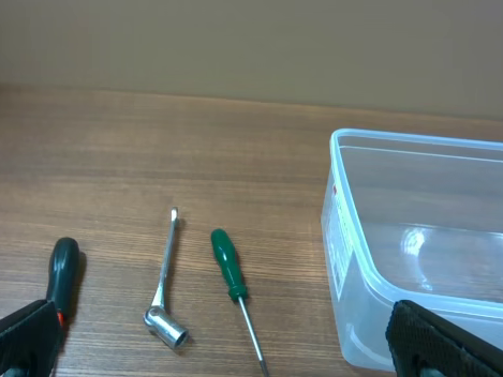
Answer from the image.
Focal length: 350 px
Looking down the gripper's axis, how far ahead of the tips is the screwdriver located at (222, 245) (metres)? 0.188 metres
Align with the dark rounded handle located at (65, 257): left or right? Left
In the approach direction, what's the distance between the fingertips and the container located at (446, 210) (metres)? 0.222 metres
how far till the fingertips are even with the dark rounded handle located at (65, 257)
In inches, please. 6.2 inches
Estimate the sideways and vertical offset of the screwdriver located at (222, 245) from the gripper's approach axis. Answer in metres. Left by 0.004 metres, down by 0.106 metres
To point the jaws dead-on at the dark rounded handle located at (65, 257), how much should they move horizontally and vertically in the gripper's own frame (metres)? Left by 0.130 metres, down by 0.098 metres
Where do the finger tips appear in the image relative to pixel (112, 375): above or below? Above
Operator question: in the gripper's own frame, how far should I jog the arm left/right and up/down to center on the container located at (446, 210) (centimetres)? Right by 21.2 centimetres, down by 8.9 centimetres
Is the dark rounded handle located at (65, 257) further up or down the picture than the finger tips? Up
